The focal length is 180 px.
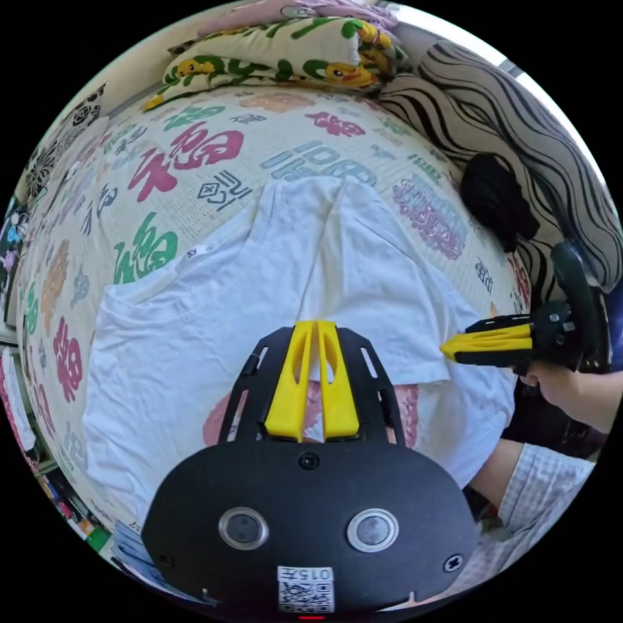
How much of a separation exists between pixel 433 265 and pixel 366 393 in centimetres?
25.5

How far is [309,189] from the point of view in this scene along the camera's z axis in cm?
20.9

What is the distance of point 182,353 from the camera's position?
14.8cm

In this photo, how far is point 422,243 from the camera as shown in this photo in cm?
24.0

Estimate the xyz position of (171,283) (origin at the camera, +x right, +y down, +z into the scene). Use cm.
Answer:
(-15.2, -3.6, 15.5)

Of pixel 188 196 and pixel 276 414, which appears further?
pixel 188 196

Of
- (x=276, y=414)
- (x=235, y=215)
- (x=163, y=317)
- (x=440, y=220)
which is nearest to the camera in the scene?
(x=276, y=414)

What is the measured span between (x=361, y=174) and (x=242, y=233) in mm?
218

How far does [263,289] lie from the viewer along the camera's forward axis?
17.3cm

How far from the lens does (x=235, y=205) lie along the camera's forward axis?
187mm

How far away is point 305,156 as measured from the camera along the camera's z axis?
8.80 inches

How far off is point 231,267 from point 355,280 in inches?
5.06

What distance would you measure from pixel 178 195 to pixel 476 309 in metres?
0.51

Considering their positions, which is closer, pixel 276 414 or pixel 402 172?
pixel 276 414

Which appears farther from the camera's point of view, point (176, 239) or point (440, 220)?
point (440, 220)

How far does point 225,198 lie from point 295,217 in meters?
0.10

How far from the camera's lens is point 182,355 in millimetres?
148

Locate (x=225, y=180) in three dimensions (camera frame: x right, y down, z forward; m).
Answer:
(-0.123, -0.187, 0.189)

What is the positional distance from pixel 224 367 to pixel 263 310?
0.07 meters

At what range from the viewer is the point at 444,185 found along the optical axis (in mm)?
316

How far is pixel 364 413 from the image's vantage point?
0.07 metres

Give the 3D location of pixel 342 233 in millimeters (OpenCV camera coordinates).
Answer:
(30, -93, 189)

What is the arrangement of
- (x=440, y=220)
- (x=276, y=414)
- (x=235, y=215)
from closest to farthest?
(x=276, y=414), (x=235, y=215), (x=440, y=220)
